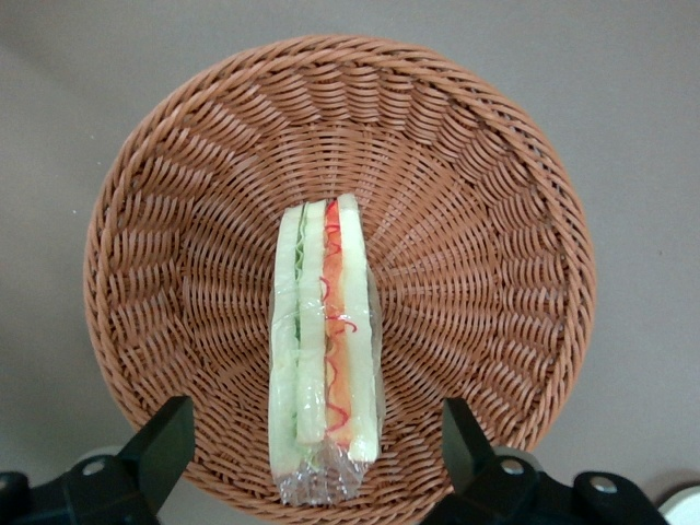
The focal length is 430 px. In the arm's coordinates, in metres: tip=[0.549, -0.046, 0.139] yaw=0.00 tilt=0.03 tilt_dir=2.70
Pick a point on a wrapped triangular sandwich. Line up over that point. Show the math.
Wrapped triangular sandwich: at (325, 340)
Spot straight below the gripper: (327, 374)
Offset right in the image ≈ -0.002 m
Offset up in the image ≈ 0.012 m
Image right, in the arm's axes = (cos(yaw), sin(yaw)) = (cos(0.00), sin(0.00)) = (1.000, 0.000)
Image up, in the arm's axes = (-sin(yaw), cos(yaw)) = (0.000, 1.000)
Move = offset right * image right + offset up * image up = -0.002 * (1.000, 0.000) + 0.012 * (0.000, 1.000) = (-0.002, 0.012) m
Goal = tip + move = (0.549, -0.046) + (-0.002, 0.012) = (0.547, -0.034) m
Distance to move = sqrt((-0.002)^2 + 0.012^2) = 0.012 m
Lined up already (within 0.02 m)? 0.012 < 0.02, so yes
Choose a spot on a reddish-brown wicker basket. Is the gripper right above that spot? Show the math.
Reddish-brown wicker basket: at (470, 197)
Spot straight below the gripper: (327, 374)
Offset right in the image ≈ 0.086 m
Offset up in the image ≈ 0.079 m
Image right, in the arm's axes = (cos(yaw), sin(yaw)) = (cos(0.00), sin(0.00)) = (1.000, 0.000)
Image up, in the arm's axes = (-sin(yaw), cos(yaw)) = (0.000, 1.000)
Move = offset right * image right + offset up * image up = 0.086 * (1.000, 0.000) + 0.079 * (0.000, 1.000) = (0.086, 0.079) m
Goal = tip + move = (0.549, -0.046) + (0.086, 0.079) = (0.635, 0.033) m
Distance to move = sqrt(0.086^2 + 0.079^2) = 0.117 m
Lined up (within 0.02 m)? 0.117 >= 0.02, so no
